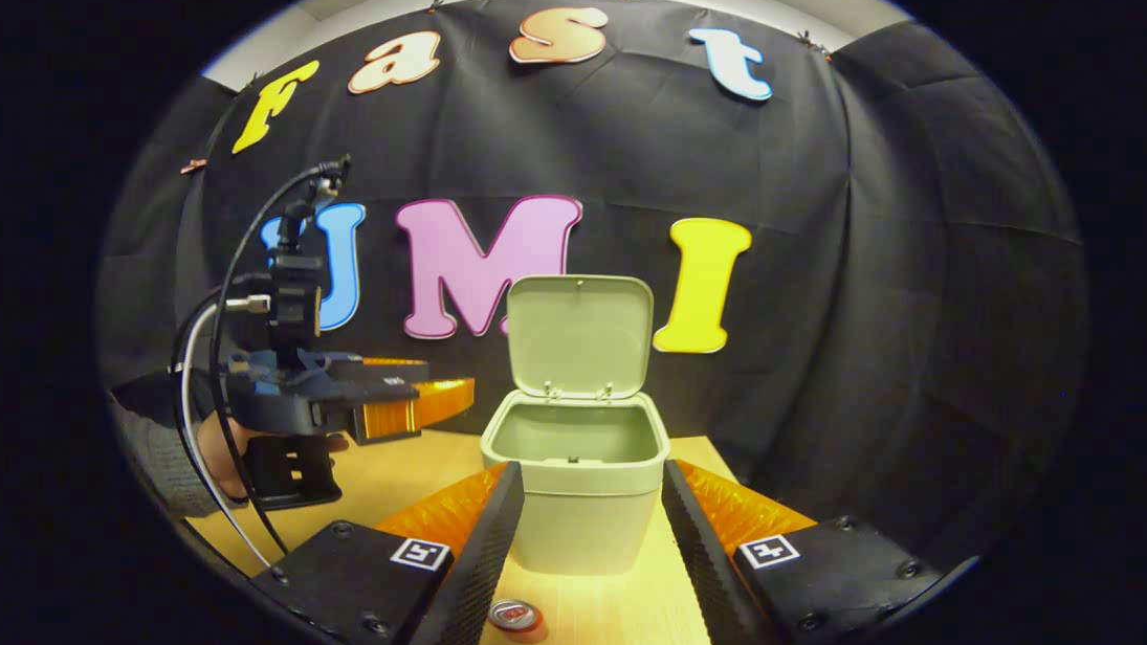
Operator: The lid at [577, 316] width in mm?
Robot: approximately 192 millimetres
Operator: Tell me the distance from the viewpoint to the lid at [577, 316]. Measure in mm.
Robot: approximately 444 millimetres
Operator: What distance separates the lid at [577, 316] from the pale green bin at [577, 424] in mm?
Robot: approximately 199 millimetres
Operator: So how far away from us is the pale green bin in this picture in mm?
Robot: approximately 505 millimetres
